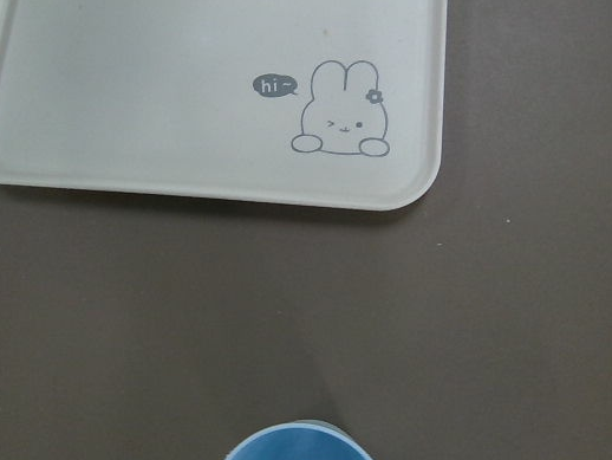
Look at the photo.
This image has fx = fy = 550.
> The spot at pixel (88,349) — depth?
roughly 32.3 cm
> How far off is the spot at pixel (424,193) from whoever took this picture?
roughly 32.6 cm
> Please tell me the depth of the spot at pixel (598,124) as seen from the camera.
roughly 32.7 cm
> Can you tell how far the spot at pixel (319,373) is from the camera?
roughly 31.0 cm
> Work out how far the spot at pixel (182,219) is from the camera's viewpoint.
roughly 33.5 cm
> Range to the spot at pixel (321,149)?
roughly 33.6 cm
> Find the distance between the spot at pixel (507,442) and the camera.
roughly 29.6 cm
